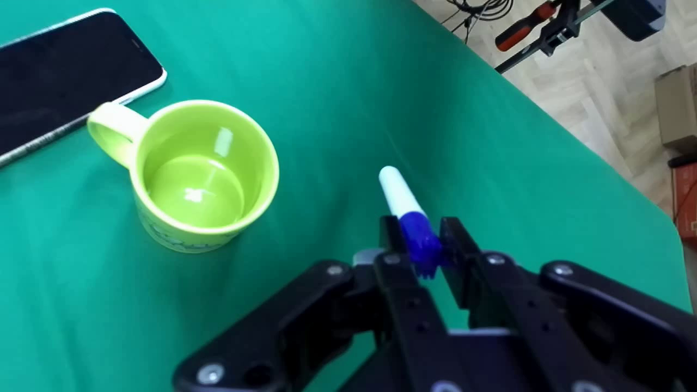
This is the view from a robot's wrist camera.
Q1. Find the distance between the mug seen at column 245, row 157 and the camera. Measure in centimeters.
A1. 29.3

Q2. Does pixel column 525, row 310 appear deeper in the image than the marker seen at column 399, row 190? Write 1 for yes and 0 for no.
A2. 0

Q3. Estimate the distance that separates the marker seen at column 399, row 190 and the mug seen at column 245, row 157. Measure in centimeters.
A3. 13.8

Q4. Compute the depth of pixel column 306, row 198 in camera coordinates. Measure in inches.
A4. 14.3

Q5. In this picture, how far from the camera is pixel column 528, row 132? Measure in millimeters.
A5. 526

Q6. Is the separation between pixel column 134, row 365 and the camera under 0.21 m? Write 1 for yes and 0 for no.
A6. 0

